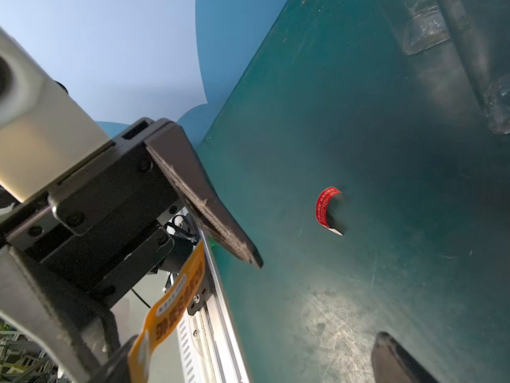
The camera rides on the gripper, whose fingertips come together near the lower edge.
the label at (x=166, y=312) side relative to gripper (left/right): left
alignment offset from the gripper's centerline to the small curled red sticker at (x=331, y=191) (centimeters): right 9.4, down 5.3
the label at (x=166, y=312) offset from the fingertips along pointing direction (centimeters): 2.1
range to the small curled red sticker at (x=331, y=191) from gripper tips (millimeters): 265
